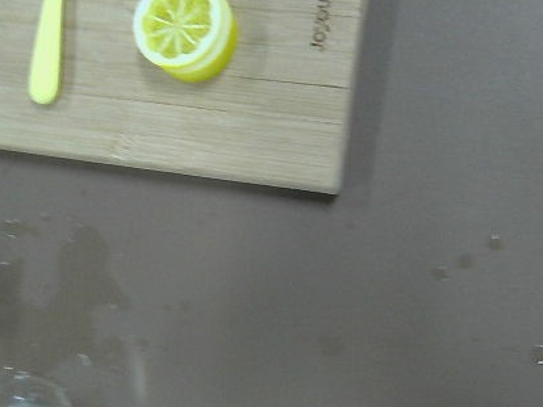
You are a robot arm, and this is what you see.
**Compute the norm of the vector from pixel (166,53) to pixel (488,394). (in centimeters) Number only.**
28.2

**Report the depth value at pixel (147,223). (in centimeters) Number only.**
41.5

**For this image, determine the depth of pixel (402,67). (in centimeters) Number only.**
37.9

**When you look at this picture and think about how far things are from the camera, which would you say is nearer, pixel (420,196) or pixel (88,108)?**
pixel (420,196)

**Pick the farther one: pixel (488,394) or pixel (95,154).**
pixel (95,154)

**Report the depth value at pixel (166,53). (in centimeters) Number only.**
38.6

